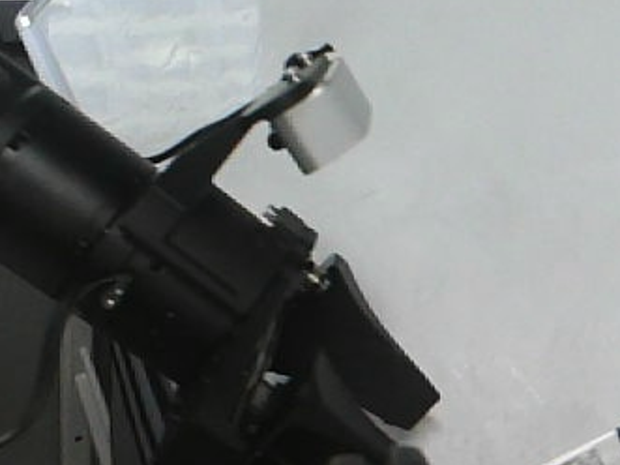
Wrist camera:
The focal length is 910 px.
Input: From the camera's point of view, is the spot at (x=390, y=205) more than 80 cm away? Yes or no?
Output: no
